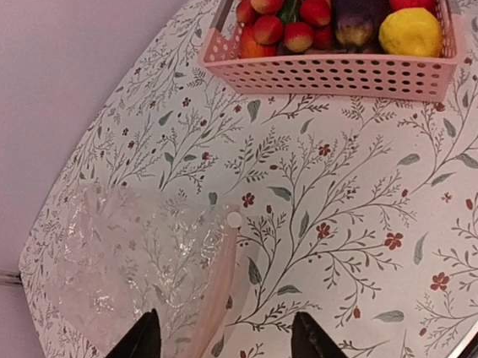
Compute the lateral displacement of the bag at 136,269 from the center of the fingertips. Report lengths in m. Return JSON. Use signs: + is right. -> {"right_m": -0.131}
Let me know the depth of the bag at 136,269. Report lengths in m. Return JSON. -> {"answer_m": 0.394}
